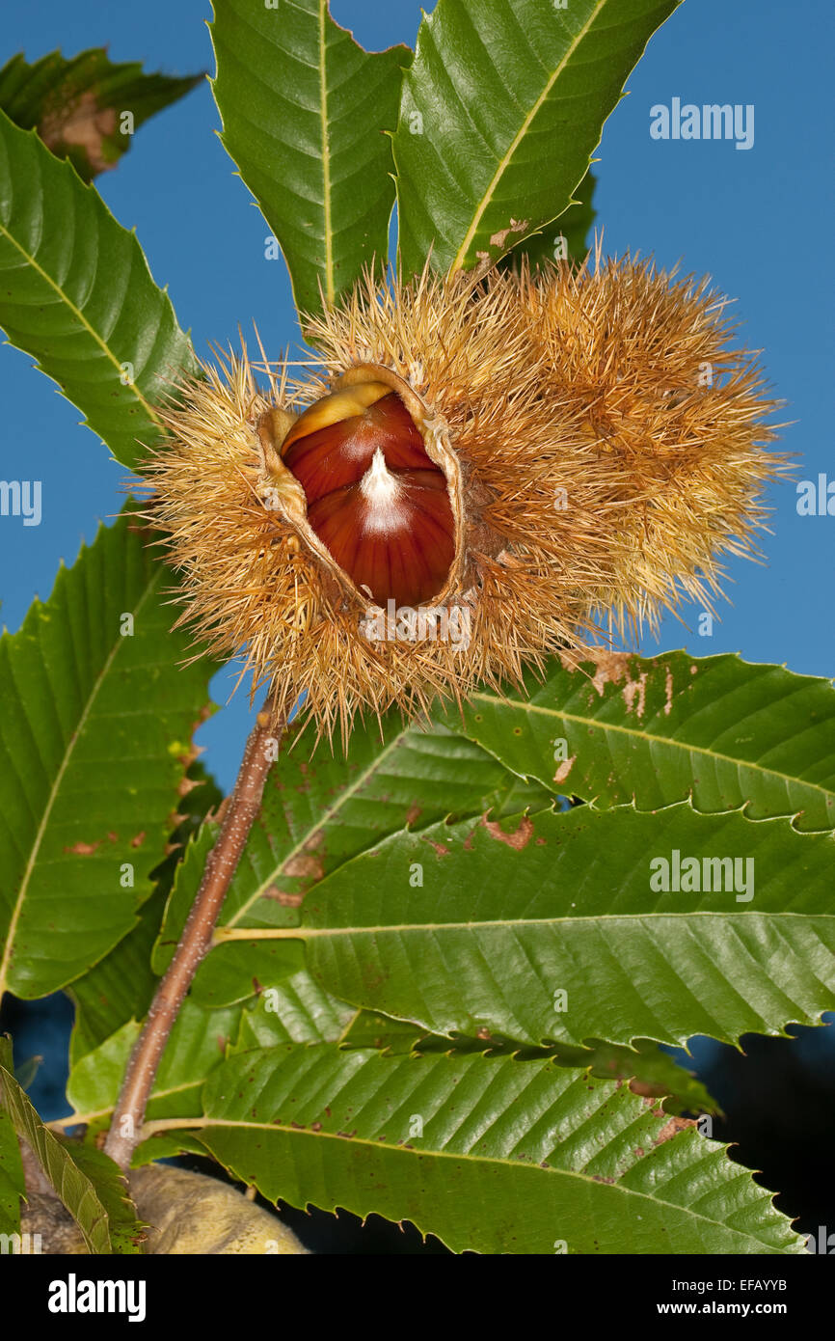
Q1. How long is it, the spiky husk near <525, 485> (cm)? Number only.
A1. 10.0

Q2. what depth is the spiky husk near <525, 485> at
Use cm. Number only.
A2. 25.6

